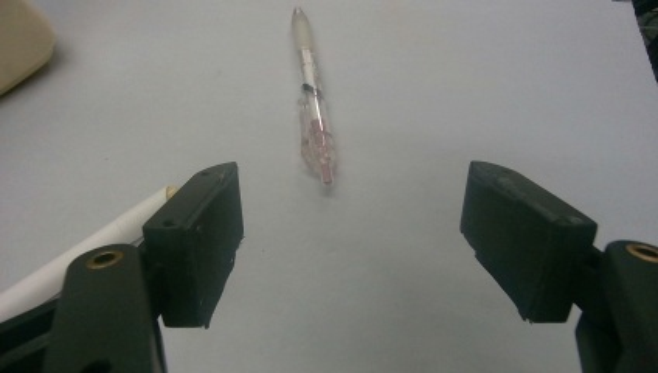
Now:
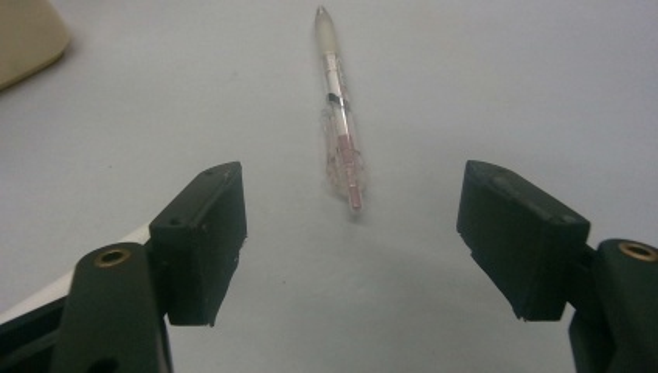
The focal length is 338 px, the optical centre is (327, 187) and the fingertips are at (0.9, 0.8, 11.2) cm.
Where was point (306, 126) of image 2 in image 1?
[283, 115]
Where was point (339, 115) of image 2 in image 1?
[312, 103]
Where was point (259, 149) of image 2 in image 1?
[242, 139]
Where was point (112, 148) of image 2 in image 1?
[107, 143]
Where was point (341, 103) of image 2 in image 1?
[314, 92]
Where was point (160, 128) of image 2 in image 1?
[151, 124]
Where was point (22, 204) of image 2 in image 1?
[25, 194]
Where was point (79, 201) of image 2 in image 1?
[78, 190]
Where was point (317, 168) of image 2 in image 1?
[293, 153]
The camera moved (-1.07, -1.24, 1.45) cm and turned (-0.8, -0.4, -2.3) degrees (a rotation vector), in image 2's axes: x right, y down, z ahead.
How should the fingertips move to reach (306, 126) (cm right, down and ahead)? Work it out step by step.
Match in image 1: (283, 115)
Lens distortion: small
Without the rotation = (283, 115) rotated by (0.8, 0.4, 2.3) degrees = (288, 108)
Disparity in x = 288 − 306 = -18 px
Pixels from centre = 288 − 327 = -39 px
Depth = (focal length × move right − pixels from centre × move ahead) / disparity = (338 × (-1.07) − (-39) × 1.45) / (-18) = (-361.66 − (-56.55)) / (-18) = -305.11 / (-18) = 17.0 cm
Right of the camera = (x − centre x) × depth / focal length = (306 − 327) × 17.0 / 338 = -1.1 cm
Down from the camera = (y − centre y) × depth / focal length = (126 − 187) × 17.0 / 338 = -3.1 cm
From the fingertips = (right, down, depth) − fingertips = (-1.1, -3.1, 17.0) − (0.9, 0.8, 11.2) = (-2.0, -3.9, 5.8) cm
Between the fingers? no
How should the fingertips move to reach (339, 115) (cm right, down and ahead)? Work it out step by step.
Match in image 1: (312, 103)
Lens distortion: small
Without the rotation = (312, 103) rotated by (0.8, 0.4, 2.3) degrees = (318, 98)
Disparity in x = 318 − 339 = -21 px
Pixels from centre = 318 − 327 = -9 px
Depth = (focal length × move right − pixels from centre × move ahead) / disparity = (338 × (-1.07) − (-9) × 1.45) / (-21) = (-361.66 − (-13.05)) / (-21) = -348.61 / (-21) = 16.6 cm
Right of the camera = (x − centre x) × depth / focal length = (339 − 327) × 16.6 / 338 = 0.6 cm
Down from the camera = (y − centre y) × depth / focal length = (115 − 187) × 16.6 / 338 = -3.5 cm
From the fingertips = (right, down, depth) − fingertips = (0.6, -3.5, 16.6) − (0.9, 0.8, 11.2) = (-0.3, -4.3, 5.4) cm
Between the fingers? no
